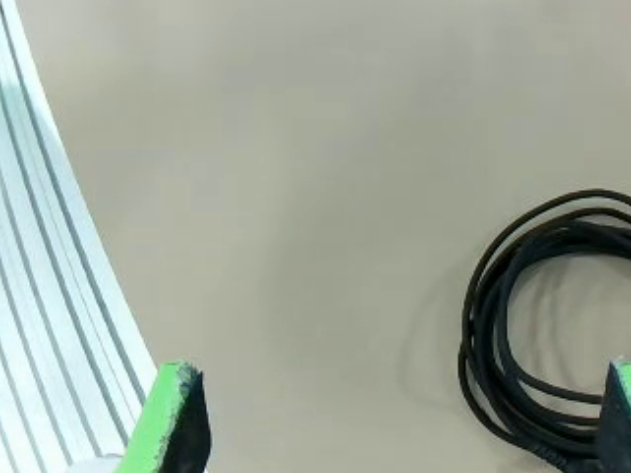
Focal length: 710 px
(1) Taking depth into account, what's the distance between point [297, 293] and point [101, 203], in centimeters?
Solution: 16.3 cm
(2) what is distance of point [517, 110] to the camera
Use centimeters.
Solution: 41.1 cm
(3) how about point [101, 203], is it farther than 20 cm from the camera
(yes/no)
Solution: yes
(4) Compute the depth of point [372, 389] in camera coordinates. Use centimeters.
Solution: 37.6 cm
